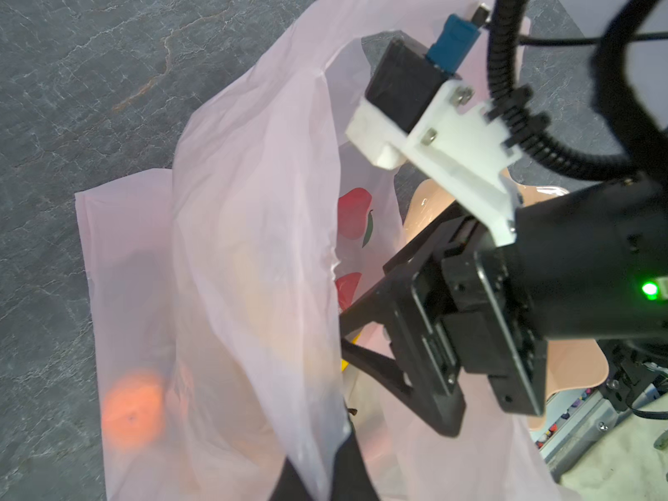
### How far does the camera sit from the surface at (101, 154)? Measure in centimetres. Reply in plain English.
Relative to the camera, the surface at (101, 154) sits at a depth of 29.3 centimetres.

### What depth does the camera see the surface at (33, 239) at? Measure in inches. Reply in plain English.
In this image, the depth of the surface at (33, 239) is roughly 10.4 inches.

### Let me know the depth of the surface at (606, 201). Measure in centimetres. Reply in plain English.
Seen from the camera, the surface at (606, 201) lies at a depth of 10.6 centimetres.

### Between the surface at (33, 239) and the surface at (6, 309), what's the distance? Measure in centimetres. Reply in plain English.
Between the surface at (33, 239) and the surface at (6, 309), the distance is 6.7 centimetres.

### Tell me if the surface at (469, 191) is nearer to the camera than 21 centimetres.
yep

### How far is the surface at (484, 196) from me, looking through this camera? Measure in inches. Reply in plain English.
From the lens, the surface at (484, 196) is about 4.6 inches away.

